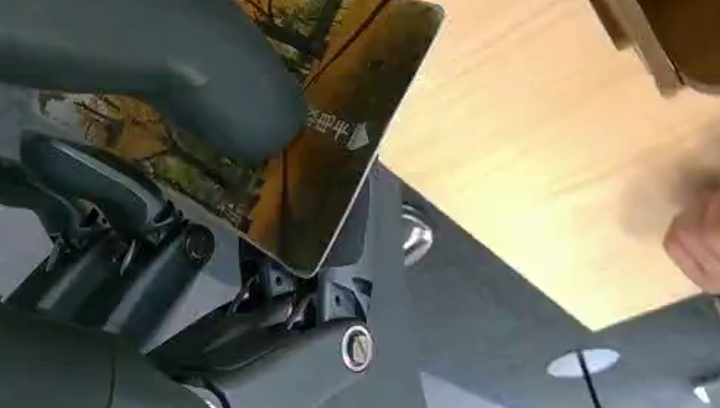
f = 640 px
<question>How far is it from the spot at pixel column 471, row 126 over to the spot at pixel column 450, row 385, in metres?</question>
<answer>2.510</answer>
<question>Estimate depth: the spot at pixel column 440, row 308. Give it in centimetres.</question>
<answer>212.7</answer>
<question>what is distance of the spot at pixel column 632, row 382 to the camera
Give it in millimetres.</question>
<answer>2925</answer>
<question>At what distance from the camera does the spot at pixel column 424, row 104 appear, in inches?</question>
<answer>12.6</answer>
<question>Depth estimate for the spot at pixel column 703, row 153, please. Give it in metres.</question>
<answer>0.384</answer>
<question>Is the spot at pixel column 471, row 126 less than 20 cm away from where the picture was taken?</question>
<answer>no</answer>
